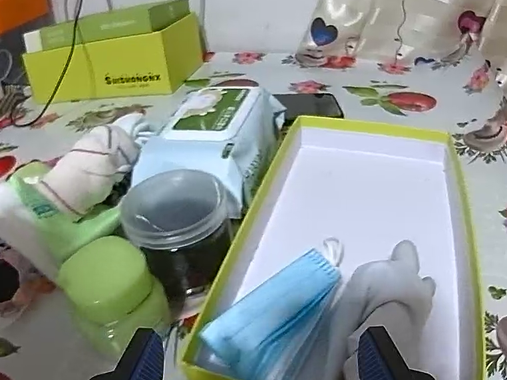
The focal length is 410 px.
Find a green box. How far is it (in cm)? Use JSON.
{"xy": [150, 16], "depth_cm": 49.2}
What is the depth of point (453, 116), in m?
0.45
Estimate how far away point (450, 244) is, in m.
0.29
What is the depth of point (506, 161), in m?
0.34
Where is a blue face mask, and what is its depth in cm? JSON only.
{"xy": [264, 337], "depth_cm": 20.6}
